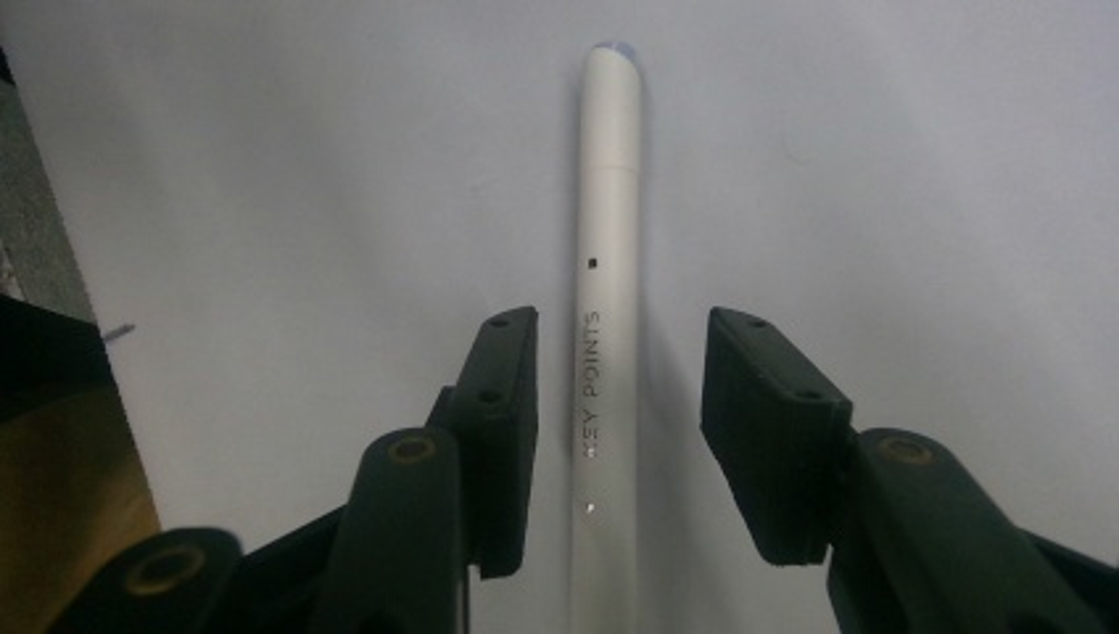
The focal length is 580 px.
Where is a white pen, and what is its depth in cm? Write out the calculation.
Location: (608, 265)
Opposite edges: (577, 340), (638, 341)
Size in the image = √((638 - 577)² + (341 - 340)²) = 61 px
Actual size ≈ 1.3 cm
Distance from the camera = focal length · actual size / size in the image = 580 · 1.3 / 61 = 12.4 cm
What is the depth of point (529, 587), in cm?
12.3
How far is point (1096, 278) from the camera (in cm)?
11.9
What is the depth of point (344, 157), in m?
0.138
